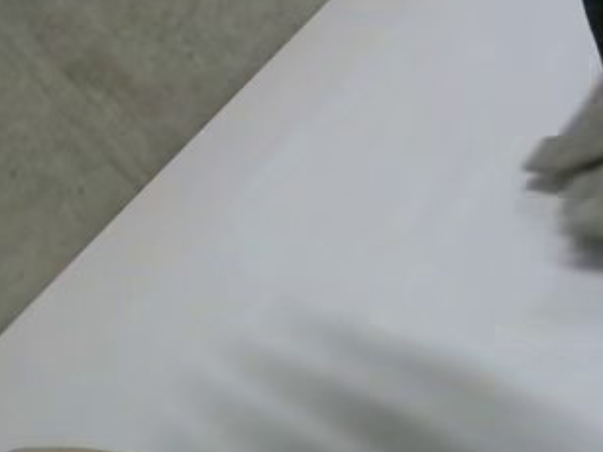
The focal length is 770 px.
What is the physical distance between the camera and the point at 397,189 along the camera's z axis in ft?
1.278

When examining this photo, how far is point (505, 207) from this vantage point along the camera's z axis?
0.327 m

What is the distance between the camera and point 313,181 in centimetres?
45.8

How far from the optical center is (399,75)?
19.48 inches

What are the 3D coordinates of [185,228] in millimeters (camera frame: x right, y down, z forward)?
(-81, 2, 534)

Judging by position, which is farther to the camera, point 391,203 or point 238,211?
point 238,211

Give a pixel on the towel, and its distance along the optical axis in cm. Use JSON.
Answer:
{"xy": [578, 177], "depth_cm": 31.3}

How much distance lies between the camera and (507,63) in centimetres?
41.4

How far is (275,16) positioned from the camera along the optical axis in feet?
2.403

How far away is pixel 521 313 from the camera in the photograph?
0.915 ft

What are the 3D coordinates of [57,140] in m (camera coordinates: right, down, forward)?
(-0.205, -0.072, 0.634)

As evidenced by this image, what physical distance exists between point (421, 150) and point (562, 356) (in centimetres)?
17.1

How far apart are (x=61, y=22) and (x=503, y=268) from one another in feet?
1.530

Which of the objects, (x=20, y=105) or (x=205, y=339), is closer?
(x=205, y=339)

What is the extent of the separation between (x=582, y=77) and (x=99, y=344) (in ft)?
1.035

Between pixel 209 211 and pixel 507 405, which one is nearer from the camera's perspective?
pixel 507 405

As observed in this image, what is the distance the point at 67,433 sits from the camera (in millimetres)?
417

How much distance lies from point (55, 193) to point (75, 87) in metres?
0.092
